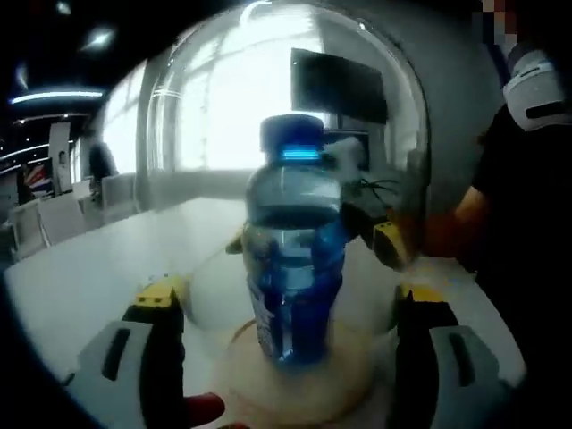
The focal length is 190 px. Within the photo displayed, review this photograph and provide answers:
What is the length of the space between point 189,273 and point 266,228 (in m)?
0.32

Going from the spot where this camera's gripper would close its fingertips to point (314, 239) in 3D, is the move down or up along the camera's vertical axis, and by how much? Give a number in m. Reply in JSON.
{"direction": "up", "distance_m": 0.035}

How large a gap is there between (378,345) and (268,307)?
0.17 m

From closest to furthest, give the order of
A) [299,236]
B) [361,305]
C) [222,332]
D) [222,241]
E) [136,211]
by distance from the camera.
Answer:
[299,236] < [222,332] < [361,305] < [222,241] < [136,211]

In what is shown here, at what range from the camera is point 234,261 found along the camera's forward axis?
384mm

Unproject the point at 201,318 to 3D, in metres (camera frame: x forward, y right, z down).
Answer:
(0.211, -0.125, 0.155)

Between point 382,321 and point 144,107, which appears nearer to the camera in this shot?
point 382,321

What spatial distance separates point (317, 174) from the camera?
0.09 meters

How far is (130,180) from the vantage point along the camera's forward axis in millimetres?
1476

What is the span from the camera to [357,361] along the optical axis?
0.14 meters

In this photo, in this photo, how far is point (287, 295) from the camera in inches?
3.76

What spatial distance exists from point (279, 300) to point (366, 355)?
0.15m

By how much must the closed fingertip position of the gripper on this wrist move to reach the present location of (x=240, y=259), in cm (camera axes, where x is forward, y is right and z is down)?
(26.5, -10.6, 6.1)

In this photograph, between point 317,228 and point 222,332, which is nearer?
point 317,228

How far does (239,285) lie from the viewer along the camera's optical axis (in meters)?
0.30

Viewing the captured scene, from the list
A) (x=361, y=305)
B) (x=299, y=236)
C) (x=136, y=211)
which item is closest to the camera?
(x=299, y=236)

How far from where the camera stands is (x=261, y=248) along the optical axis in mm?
93

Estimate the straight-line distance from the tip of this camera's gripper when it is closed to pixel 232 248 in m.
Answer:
0.09

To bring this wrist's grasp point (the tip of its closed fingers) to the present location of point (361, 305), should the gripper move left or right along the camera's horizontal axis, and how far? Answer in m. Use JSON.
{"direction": "right", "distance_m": 0.108}

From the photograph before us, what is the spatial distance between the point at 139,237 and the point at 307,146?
25.69 inches

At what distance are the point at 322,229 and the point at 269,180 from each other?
3.6cm

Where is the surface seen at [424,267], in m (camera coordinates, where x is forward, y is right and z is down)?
(0.311, 0.279, 0.125)

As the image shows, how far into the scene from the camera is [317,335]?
11.5 centimetres

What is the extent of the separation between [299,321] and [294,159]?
9.4cm

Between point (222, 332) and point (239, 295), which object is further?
point (239, 295)

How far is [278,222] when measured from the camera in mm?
90

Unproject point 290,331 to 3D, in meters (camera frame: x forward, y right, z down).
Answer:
(0.104, 0.000, 0.080)
